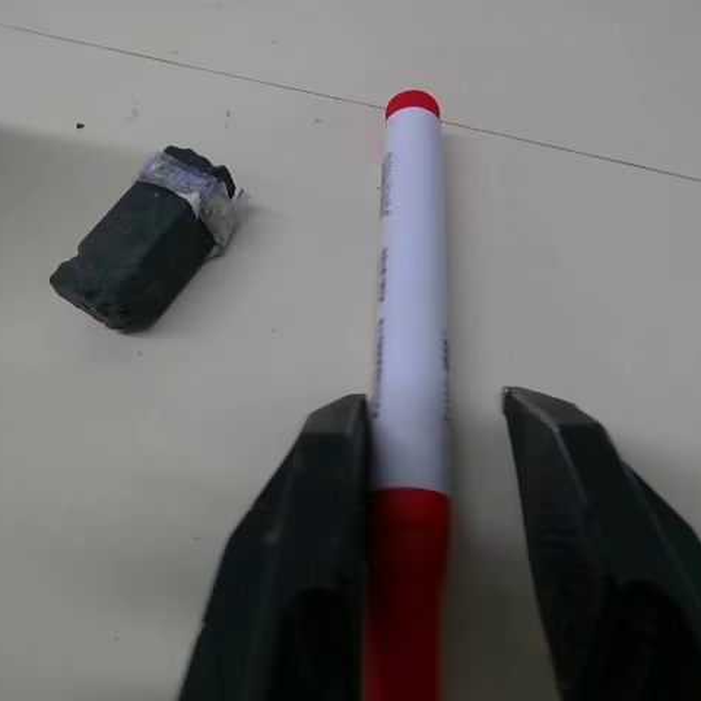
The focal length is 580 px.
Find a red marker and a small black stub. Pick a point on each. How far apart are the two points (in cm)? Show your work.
Red marker: at (411, 292), depth ≈ 11.5 cm
Small black stub: at (142, 256), depth ≈ 11.7 cm
Gap in the image plane ≈ 5.5 cm
Depth gap = 11.7 − 11.5 = 0.2 cm
Straight-line distance = √(gap in the image plane² + depth gap²) = √(5.5² + 0.2²) = 5.5 cm
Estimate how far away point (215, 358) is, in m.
0.124
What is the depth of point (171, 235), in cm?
12.0
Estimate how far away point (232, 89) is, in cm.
17.0
